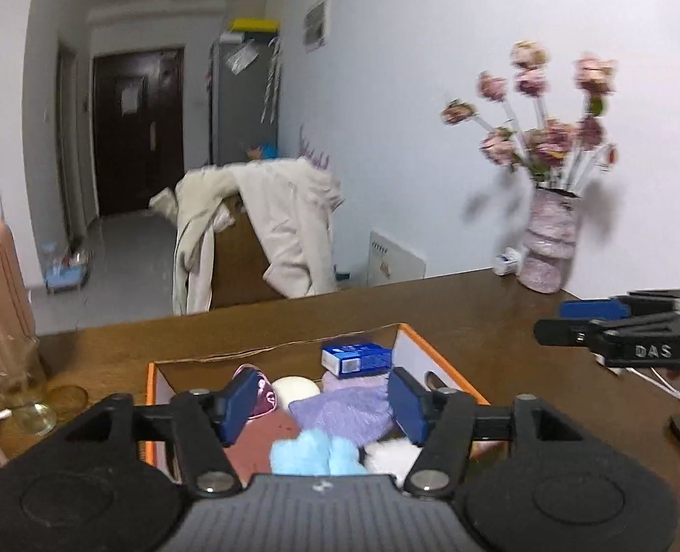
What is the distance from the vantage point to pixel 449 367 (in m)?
0.403

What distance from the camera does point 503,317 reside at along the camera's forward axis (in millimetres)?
668

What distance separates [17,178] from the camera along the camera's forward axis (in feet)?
5.594

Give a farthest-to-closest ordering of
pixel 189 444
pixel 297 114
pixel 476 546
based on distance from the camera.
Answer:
pixel 297 114 → pixel 189 444 → pixel 476 546

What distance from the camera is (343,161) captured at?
1.902m

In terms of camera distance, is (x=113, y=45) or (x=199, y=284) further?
(x=113, y=45)

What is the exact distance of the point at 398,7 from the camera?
120.1 centimetres

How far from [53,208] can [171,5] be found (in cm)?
271.4

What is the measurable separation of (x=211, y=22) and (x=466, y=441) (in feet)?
16.185

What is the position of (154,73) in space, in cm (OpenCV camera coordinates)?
(-221.4, -248.9, 353.0)

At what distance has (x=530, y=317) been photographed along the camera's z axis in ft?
2.197

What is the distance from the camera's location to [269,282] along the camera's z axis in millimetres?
1166

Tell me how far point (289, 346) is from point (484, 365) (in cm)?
30.6

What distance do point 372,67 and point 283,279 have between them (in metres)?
1.071

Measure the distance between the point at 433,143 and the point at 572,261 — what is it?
2.171 feet

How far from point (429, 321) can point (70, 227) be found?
148.43 inches

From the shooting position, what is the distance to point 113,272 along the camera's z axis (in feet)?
8.330

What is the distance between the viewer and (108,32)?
300.9 centimetres

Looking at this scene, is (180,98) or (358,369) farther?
(180,98)

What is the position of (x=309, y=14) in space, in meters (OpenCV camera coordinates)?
(-0.182, -1.723, 1.959)

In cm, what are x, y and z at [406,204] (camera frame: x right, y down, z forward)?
(26.6, -28.8, 143.9)

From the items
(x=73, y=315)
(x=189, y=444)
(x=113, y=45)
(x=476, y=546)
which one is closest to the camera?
(x=476, y=546)

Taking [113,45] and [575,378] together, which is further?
[113,45]
